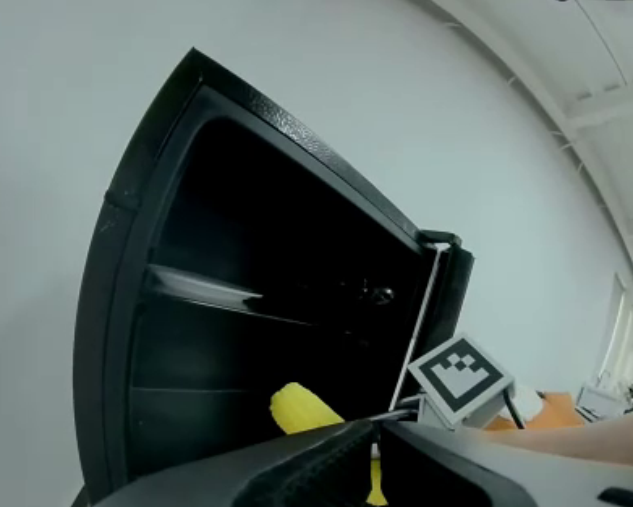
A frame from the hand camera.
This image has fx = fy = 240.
Estimate the camera's range to the corn at (301, 405).

21.6 cm

Which one is less deep in the scene, the surface at (161, 219) or the surface at (530, 277)?

The surface at (161, 219)

What margin of depth does the surface at (240, 281) have over the surface at (389, 405)?

8.0 cm

Is the surface at (369, 125) or is the surface at (240, 261) the farther one from the camera?

The surface at (369, 125)

In this photo, does the surface at (269, 99) lie less than 11 cm from the point the shot was taken from?

No

Checking: how far is the corn at (301, 405) from the surface at (369, 125)?

108.4 cm

From the surface at (240, 261), how far is the surface at (240, 281)?

3.0 cm

